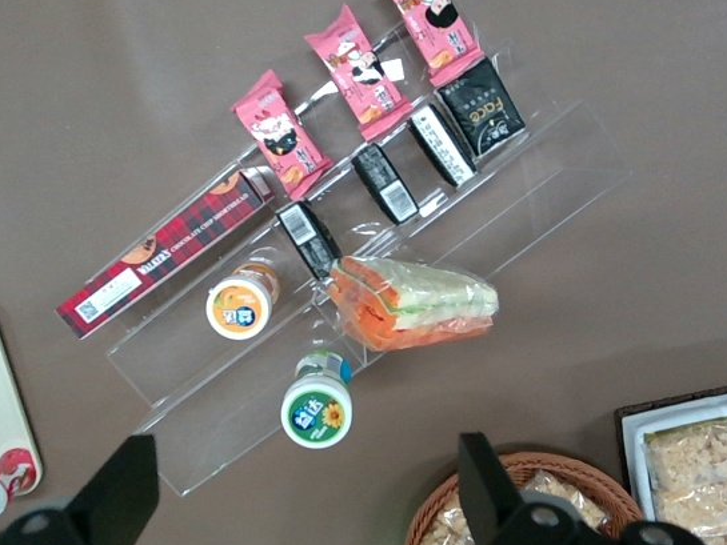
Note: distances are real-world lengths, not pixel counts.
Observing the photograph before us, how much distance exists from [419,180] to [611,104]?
9.14 inches

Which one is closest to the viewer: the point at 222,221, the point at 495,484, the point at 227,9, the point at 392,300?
the point at 495,484

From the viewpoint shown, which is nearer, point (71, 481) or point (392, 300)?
point (392, 300)

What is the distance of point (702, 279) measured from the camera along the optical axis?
2.014 feet

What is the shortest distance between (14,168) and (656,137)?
745mm

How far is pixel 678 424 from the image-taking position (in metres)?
0.602

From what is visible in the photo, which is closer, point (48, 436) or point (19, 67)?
point (19, 67)

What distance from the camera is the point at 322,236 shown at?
18.14 inches

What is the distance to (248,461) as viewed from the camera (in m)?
0.659

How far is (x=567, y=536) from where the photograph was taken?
0.092m

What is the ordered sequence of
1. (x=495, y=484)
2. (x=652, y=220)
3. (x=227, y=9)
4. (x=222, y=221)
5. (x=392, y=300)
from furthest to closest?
(x=652, y=220)
(x=227, y=9)
(x=222, y=221)
(x=392, y=300)
(x=495, y=484)

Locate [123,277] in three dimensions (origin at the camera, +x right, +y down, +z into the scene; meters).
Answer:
(-0.238, 0.005, 0.499)

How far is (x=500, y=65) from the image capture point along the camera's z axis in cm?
56.8

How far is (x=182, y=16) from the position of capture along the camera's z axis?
1.827 feet

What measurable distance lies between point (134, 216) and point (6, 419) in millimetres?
322

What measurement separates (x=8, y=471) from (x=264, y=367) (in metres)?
0.345

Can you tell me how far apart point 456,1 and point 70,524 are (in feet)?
1.945

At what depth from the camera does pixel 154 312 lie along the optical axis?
0.614 metres

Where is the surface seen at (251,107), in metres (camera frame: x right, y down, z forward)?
(-0.113, -0.168, 0.512)

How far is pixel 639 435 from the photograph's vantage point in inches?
23.98

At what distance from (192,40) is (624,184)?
516 millimetres

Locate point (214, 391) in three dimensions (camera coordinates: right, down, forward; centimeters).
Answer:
(-18.7, 14.9, 64.0)
